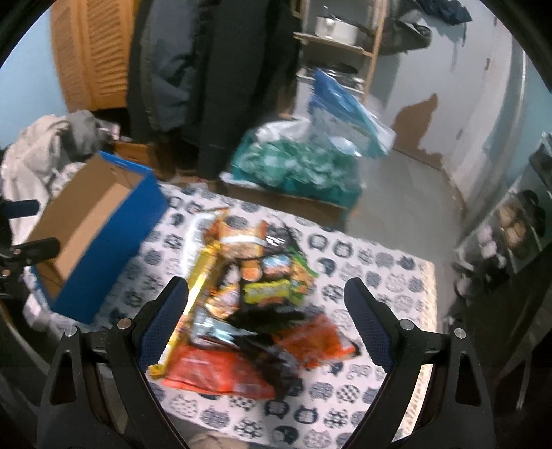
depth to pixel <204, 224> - 0.341 m
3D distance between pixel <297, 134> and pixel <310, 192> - 0.201 m
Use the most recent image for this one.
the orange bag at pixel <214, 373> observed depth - 0.218 m
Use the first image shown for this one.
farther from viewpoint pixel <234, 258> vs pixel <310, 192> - pixel <310, 192>
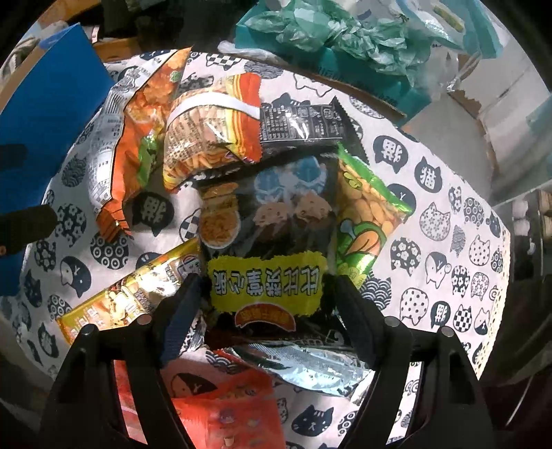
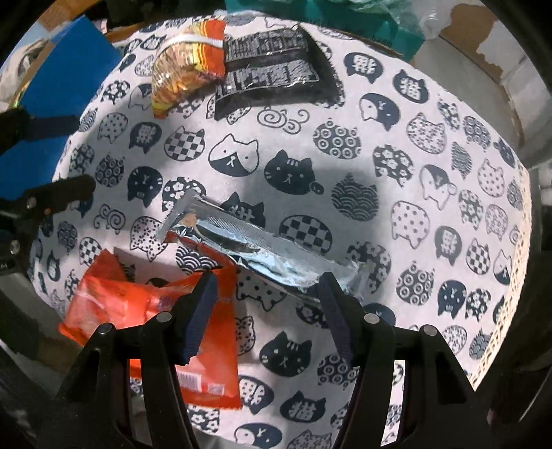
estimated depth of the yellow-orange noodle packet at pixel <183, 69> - 0.127 m
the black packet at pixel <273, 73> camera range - 0.143 m
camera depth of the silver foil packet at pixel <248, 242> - 0.134 m
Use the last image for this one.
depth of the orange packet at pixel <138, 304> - 0.103 m
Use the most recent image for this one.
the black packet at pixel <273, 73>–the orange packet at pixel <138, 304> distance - 0.193 m
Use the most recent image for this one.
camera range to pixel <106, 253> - 0.144 m
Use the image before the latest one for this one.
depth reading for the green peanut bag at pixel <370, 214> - 0.117 m
